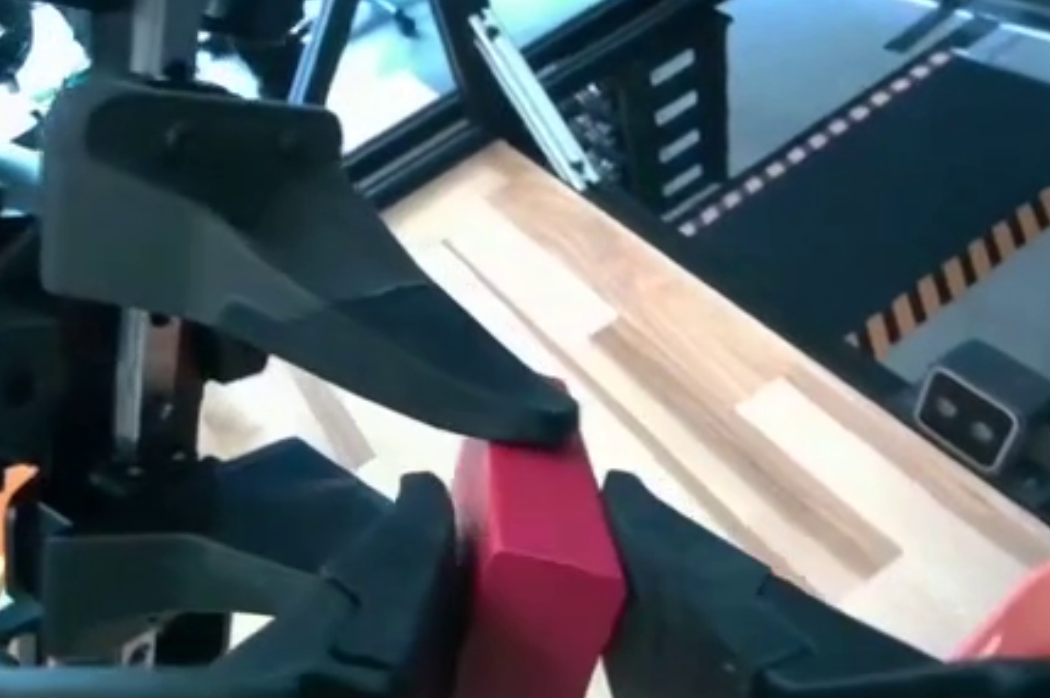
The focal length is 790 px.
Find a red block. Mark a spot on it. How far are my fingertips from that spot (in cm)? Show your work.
Where the fingertips would meet: pixel (515, 517), depth ≈ 11.0 cm
Red block: pixel (528, 503), depth ≈ 9.3 cm
Forward = object depth − fingertip depth = 9.3 − 11.0 = -1.7 cm
Right of the fingertips ≈ 0.0 cm
Down from the fingertips ≈ -0.4 cm
Distance = √(forward² + right² + down²) = √((-1.7)² + 0.0² + (-0.4)²) = 1.7 cm
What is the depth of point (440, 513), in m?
0.091
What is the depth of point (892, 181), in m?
1.619
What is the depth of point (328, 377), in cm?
11.2
